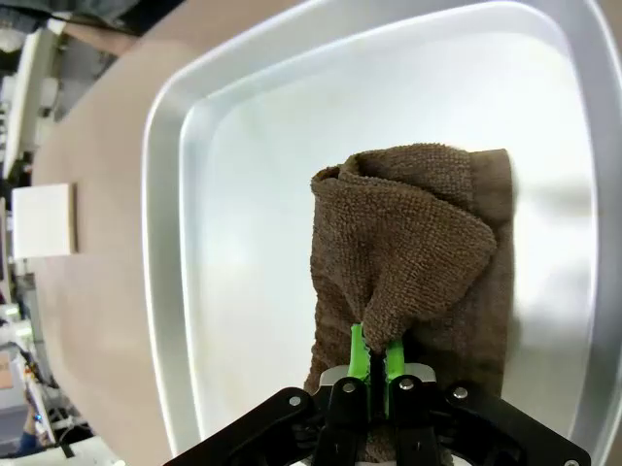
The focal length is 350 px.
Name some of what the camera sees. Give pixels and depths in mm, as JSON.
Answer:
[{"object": "cloth", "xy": [418, 234], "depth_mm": 116}, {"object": "tray", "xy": [254, 194], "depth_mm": 214}]

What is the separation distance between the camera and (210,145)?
0.784 ft

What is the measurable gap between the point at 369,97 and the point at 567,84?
9.5 centimetres

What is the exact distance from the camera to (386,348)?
0.388 ft

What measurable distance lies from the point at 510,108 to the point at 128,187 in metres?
0.33

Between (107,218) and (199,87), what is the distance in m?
0.22

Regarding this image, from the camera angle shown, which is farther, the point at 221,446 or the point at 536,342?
the point at 536,342

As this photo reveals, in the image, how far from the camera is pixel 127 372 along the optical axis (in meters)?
0.36

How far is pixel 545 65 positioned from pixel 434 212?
8.6 cm

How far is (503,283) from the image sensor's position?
0.12 metres

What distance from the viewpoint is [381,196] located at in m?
0.12

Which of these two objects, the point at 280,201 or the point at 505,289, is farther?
the point at 280,201

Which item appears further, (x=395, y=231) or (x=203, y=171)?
(x=203, y=171)

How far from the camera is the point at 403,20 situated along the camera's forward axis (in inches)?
5.83

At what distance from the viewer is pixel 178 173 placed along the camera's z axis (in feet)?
0.86

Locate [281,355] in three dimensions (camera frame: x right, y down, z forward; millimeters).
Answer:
(-15, 68, 208)

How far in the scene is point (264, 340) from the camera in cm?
21.6

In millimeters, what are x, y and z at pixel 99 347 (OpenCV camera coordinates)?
(-281, 141, 414)
